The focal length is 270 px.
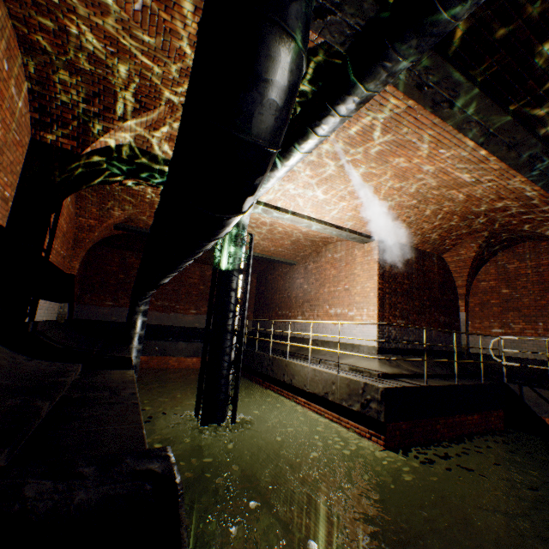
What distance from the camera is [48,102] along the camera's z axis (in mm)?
4676

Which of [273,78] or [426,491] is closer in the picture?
[273,78]

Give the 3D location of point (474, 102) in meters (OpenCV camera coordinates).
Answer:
(2.78, -2.39, 3.81)

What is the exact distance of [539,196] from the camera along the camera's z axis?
6406 mm

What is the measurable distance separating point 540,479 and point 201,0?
1201 cm

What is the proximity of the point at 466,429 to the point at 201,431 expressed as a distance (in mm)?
6467

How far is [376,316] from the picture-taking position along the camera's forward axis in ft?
29.7

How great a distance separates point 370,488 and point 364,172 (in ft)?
22.6

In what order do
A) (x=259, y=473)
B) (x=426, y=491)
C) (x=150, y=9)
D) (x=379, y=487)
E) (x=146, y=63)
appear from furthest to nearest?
(x=259, y=473) > (x=426, y=491) > (x=379, y=487) > (x=146, y=63) > (x=150, y=9)

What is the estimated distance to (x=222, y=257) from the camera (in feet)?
21.8

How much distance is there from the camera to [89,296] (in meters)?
13.7

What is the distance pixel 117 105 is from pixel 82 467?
5.60 meters

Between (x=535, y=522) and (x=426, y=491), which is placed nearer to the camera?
(x=426, y=491)

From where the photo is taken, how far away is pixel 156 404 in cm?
1252

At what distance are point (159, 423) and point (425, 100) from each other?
47.9ft

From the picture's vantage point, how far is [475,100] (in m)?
3.78

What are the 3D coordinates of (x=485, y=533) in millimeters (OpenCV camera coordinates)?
(5131, 6322, 6688)

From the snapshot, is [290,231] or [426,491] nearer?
[426,491]

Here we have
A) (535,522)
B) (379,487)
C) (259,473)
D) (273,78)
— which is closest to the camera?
(273,78)

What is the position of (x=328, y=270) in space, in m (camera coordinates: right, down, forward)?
(2.28, -0.16, 11.69)

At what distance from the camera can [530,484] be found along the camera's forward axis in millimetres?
7199

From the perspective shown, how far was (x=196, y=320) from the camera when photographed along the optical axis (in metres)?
16.0

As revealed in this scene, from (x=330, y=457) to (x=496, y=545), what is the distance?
15.4 feet
